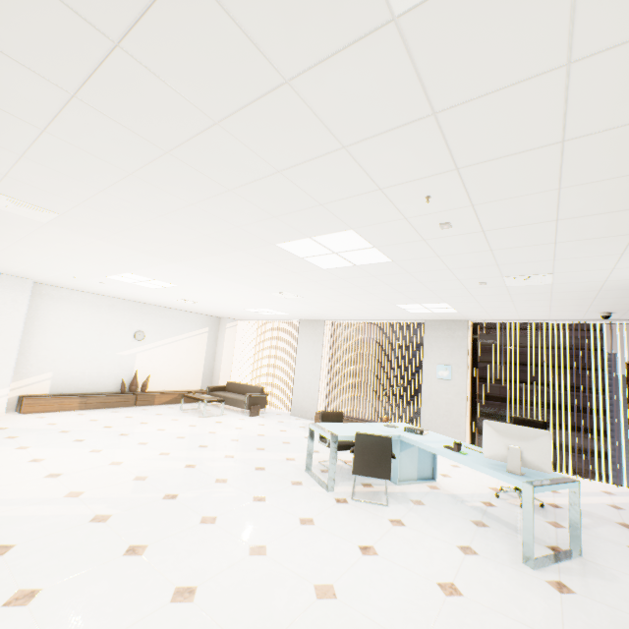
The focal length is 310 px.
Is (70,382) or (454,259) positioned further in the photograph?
(70,382)

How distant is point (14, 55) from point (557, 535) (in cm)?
609

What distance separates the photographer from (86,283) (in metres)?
7.03

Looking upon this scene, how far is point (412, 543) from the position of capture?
10.6 feet

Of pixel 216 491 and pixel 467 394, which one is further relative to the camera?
pixel 467 394

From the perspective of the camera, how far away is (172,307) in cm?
988

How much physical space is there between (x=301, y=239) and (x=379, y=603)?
3.17 metres

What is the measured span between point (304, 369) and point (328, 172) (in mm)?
8163

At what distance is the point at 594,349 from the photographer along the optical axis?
48.6 meters

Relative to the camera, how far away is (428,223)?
2.65 m

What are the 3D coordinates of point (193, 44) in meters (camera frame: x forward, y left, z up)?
(1.27, 0.49, 1.09)

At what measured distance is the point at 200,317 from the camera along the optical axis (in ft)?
36.6

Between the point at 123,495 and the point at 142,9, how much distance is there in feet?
14.6

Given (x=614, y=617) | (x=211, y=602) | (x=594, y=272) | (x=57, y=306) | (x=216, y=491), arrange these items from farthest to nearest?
1. (x=57, y=306)
2. (x=216, y=491)
3. (x=594, y=272)
4. (x=614, y=617)
5. (x=211, y=602)

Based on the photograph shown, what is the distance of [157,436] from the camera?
6.21 metres

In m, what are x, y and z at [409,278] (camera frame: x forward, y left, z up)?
(4.34, -1.31, 0.50)

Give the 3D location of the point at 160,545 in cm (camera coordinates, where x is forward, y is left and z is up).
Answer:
(285, 139, -210)

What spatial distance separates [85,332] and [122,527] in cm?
691

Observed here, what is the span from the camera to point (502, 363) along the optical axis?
55.3 meters

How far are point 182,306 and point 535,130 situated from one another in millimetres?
9381

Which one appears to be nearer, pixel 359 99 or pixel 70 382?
pixel 359 99

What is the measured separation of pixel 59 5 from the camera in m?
1.17

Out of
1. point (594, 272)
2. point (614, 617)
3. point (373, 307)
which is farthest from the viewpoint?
point (373, 307)
